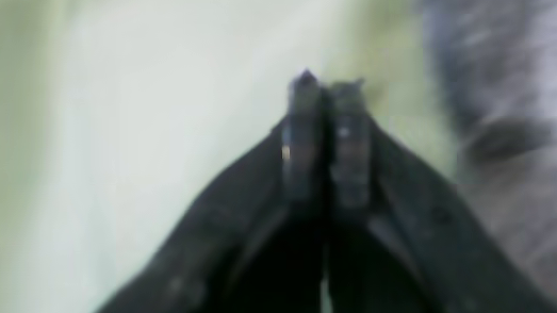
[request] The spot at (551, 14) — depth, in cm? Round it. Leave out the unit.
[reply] 13
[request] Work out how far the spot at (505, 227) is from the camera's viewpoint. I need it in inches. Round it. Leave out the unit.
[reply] 5
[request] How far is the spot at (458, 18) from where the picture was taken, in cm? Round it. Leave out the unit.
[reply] 14
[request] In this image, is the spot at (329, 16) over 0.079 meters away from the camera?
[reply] Yes
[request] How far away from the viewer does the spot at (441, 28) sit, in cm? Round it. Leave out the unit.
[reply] 14
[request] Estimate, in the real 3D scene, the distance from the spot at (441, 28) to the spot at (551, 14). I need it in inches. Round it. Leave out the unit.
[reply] 1
